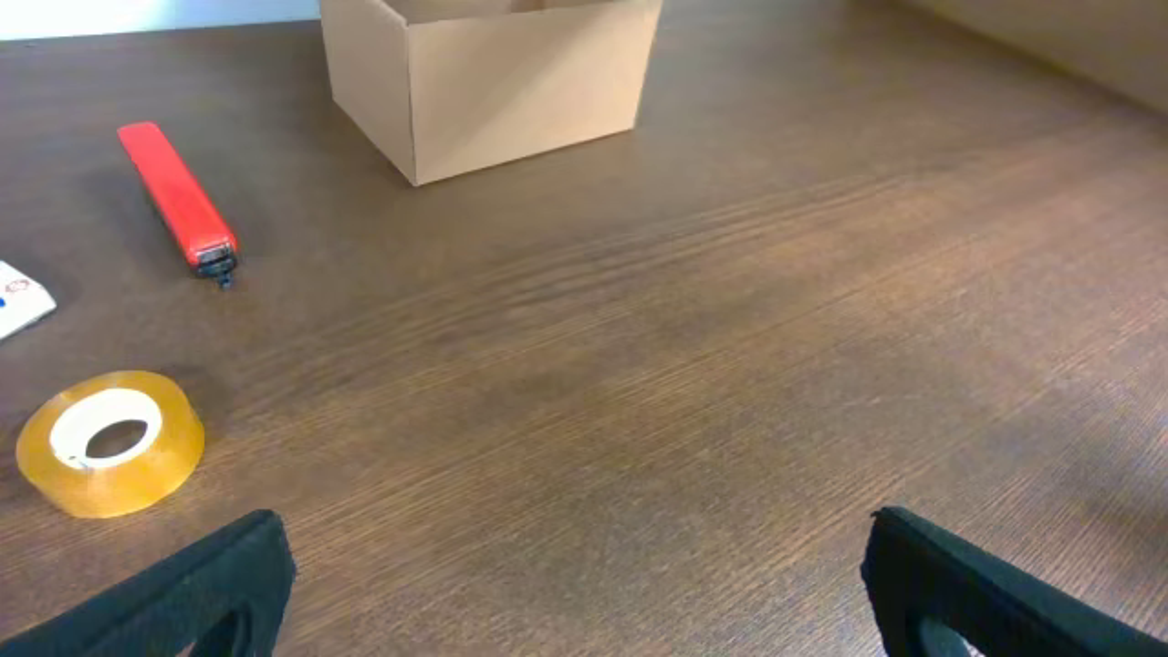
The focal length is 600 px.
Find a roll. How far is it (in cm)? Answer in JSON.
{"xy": [110, 442], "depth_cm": 23.5}
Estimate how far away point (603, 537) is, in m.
0.239
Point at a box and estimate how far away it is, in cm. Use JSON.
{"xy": [493, 83], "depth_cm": 36.4}
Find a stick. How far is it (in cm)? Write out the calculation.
Location: (177, 192)
Edge pixels: (160, 215), (204, 190)
Size in pixels = √((204 − 160)² + (215 − 190)²) = 51 px
Actual size ≈ 2.3 cm
Distance from the camera = focal length × actual size ÷ size in pixels = 600 × 2.3 ÷ 51 = 27.1 cm
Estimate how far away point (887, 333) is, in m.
0.350
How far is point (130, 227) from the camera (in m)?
0.321
